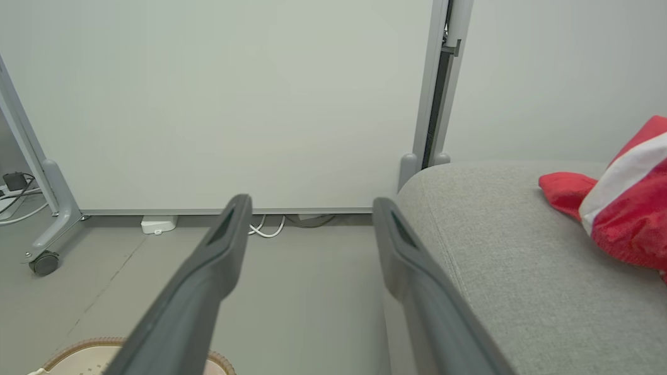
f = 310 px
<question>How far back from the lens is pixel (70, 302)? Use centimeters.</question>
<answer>Close to 65.4 centimeters.</answer>
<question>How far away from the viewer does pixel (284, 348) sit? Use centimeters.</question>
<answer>58.1 centimeters.</answer>
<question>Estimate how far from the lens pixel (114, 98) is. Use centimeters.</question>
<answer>67.8 centimeters from the camera.</answer>
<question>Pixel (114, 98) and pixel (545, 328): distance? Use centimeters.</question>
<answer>Close to 86.5 centimeters.</answer>
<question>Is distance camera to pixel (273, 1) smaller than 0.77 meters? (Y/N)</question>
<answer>Y</answer>
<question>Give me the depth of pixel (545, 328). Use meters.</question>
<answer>About 0.232 meters from the camera.</answer>
